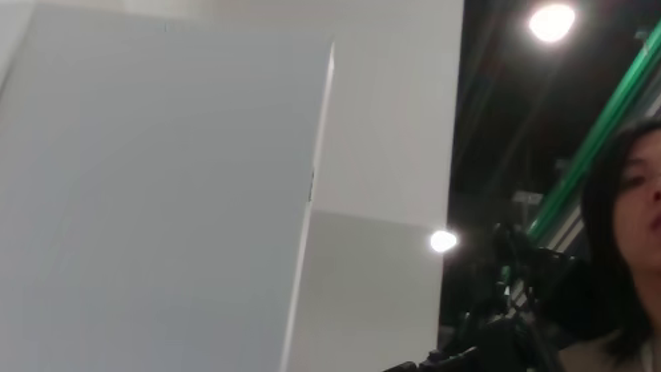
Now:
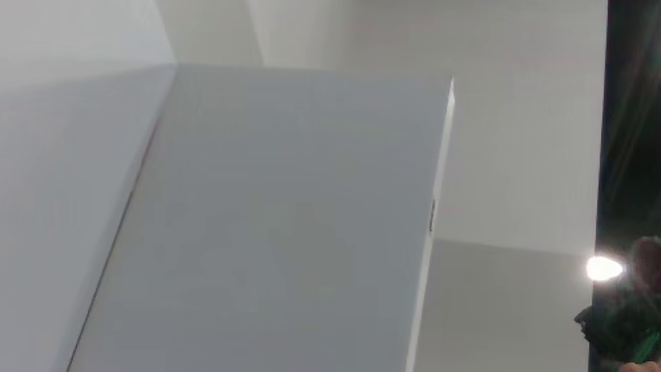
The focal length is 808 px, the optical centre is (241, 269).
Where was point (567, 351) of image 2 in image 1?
[417, 322]
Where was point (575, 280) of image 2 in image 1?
[427, 253]
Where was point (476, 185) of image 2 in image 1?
[337, 155]
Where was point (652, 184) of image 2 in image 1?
[489, 162]
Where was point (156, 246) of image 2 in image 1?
[8, 207]
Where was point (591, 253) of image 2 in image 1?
[442, 226]
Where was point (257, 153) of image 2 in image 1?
[125, 108]
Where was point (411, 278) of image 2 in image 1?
[289, 251]
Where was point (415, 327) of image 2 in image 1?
[292, 303]
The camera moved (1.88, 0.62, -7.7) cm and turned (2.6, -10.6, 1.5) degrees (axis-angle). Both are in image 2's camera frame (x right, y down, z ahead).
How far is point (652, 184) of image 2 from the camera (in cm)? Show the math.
Same point in image 1: (489, 162)
Lens distortion: small
Without the rotation = (489, 162) rotated by (-2.6, 10.6, -1.5) degrees = (660, 183)
Parallax in x = 660 − 652 = 8 px, too small to triangulate
Depth by eye ≈ 418.2 cm
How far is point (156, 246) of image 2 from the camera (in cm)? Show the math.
Same point in image 1: (8, 207)
Lens distortion: small
Without the rotation = (8, 207) rotated by (-2.6, 10.6, -1.5) degrees = (163, 249)
Parallax in x = 163 − 156 = 7 px, too small to triangulate
Depth by eye ≈ 104.7 cm
